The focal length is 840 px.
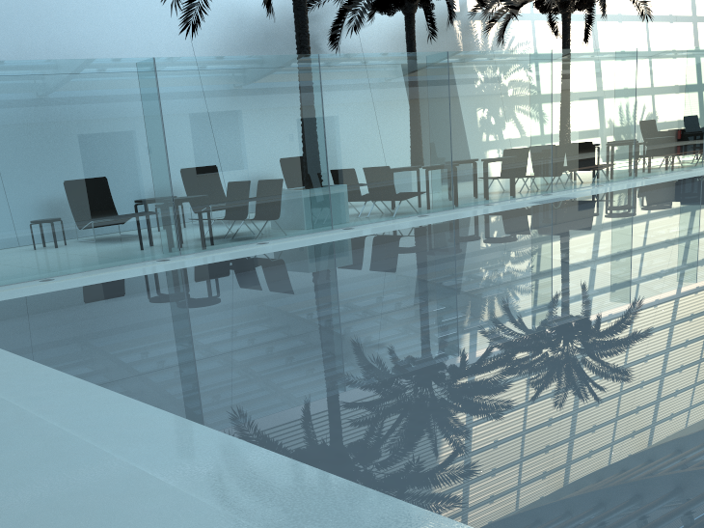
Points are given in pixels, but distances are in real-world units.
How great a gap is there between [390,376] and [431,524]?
207 centimetres

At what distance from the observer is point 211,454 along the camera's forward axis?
12.5 ft

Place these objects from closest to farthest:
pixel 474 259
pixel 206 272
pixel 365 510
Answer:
pixel 365 510 → pixel 474 259 → pixel 206 272

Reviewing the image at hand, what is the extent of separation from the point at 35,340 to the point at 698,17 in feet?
105

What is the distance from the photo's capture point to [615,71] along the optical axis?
61.4ft

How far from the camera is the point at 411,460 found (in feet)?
11.7

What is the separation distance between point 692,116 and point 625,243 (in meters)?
12.4

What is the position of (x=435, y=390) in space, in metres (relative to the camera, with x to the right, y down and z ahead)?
(0.46, 0.69, 4.62)

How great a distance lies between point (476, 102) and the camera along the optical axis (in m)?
16.1

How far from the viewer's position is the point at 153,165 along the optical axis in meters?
11.9

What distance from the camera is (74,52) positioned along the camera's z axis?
18090mm

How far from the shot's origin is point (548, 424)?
12.9ft

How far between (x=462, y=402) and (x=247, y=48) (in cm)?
1768

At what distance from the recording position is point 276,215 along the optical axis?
13296 mm

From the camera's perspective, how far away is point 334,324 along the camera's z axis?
6634 mm

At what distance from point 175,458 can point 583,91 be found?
15871mm

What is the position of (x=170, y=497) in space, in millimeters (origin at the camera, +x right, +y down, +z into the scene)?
(-726, 923, 3232)

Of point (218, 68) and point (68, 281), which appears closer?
point (68, 281)

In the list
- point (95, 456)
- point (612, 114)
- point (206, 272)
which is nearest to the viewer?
point (95, 456)

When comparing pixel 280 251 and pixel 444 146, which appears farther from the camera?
pixel 444 146

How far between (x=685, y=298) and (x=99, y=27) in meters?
15.2

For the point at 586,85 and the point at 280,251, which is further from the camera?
the point at 586,85

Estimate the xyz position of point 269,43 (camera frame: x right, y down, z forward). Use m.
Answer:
(-2.00, -5.13, 21.27)
